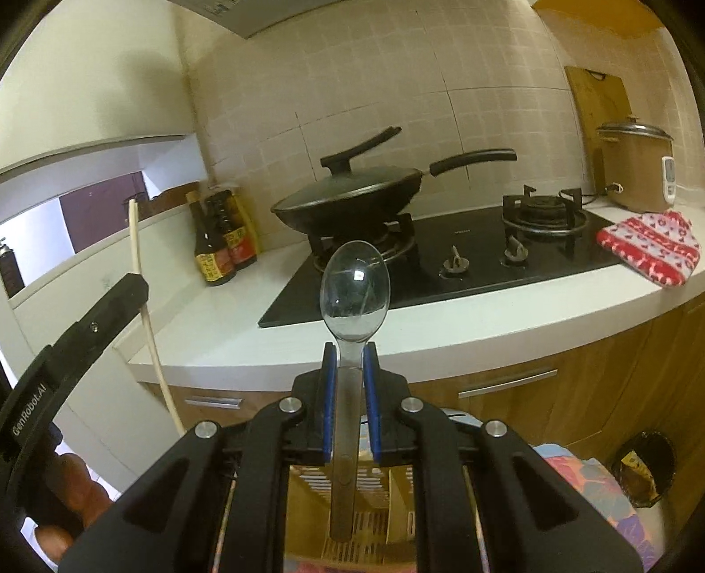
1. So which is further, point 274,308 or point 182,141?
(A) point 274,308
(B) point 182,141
B
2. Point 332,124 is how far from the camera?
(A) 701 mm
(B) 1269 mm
A
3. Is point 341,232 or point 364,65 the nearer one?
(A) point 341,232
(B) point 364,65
A
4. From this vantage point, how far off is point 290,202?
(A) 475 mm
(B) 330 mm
A
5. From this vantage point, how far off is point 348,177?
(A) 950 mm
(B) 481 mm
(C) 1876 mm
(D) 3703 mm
B
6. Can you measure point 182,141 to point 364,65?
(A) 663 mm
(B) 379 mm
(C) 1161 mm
A
